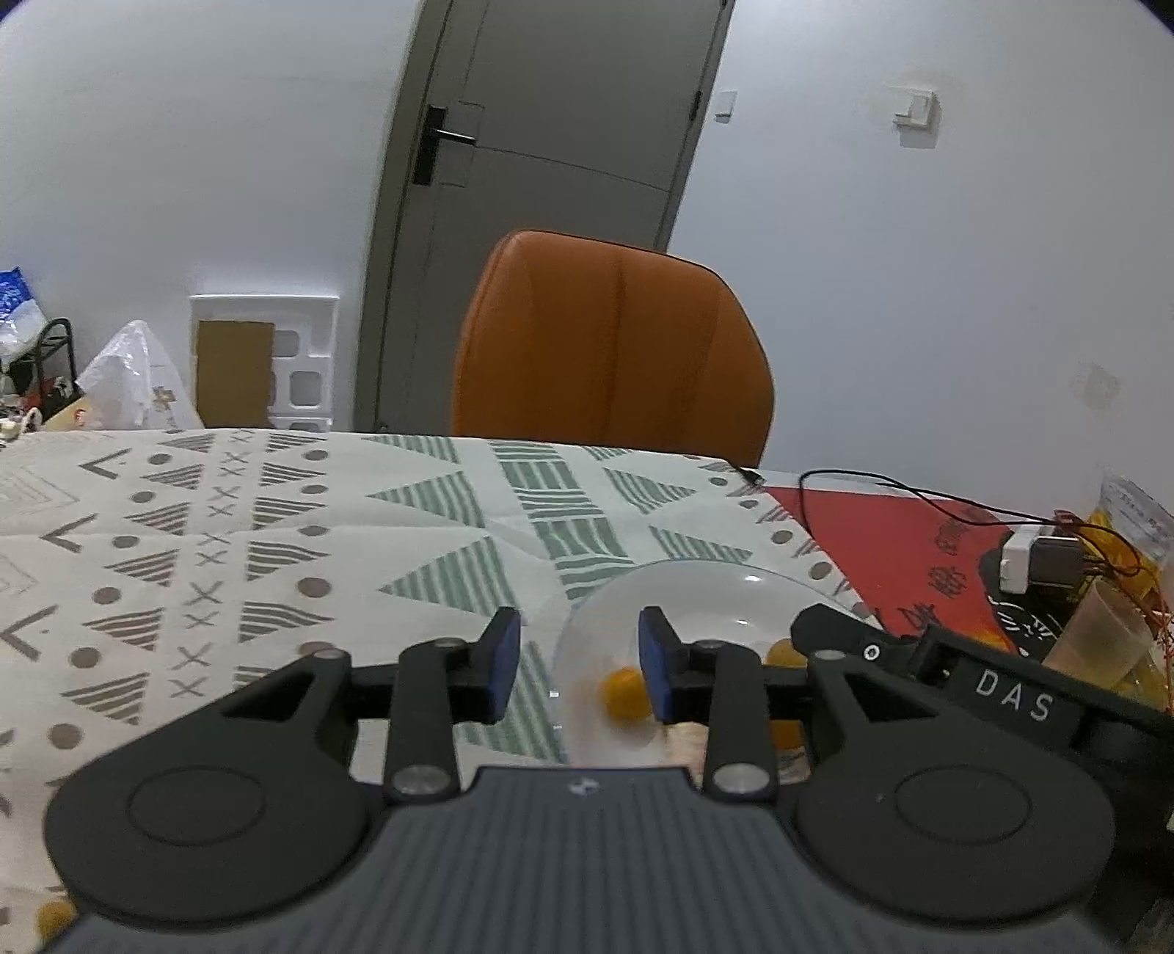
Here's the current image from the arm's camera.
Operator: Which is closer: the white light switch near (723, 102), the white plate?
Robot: the white plate
